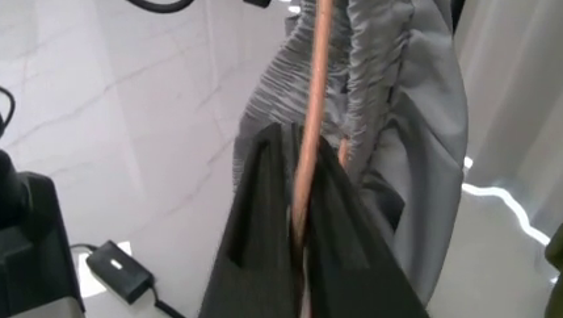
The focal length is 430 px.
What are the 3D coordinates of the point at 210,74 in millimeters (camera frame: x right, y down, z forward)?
(-371, -436, 2154)

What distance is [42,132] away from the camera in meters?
1.735

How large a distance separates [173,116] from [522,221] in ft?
4.616

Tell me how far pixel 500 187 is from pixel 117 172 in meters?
1.401

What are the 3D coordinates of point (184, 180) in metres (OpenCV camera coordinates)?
(-0.371, 0.081, 1.583)

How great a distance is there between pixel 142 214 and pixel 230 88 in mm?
853

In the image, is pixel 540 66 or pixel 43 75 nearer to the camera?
pixel 540 66

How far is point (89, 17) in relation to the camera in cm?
258.0

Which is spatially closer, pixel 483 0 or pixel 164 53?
pixel 483 0

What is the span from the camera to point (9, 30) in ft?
7.828

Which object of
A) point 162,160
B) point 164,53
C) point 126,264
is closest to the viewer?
point 126,264

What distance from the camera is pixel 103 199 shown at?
149.2 cm

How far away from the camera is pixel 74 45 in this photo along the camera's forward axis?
230.7cm

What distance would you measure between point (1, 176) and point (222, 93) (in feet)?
5.297

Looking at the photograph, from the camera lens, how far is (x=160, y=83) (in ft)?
6.768

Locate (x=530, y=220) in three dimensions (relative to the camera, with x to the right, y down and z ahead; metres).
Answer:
(0.817, 0.200, 1.462)

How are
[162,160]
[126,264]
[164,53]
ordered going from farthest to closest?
[164,53]
[162,160]
[126,264]

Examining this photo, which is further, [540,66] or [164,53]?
[164,53]

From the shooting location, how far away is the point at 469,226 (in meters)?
1.465

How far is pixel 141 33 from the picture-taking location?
96.45 inches

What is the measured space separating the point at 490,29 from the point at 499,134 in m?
0.344

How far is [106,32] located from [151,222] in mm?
1527

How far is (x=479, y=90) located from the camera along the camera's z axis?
4.947 ft
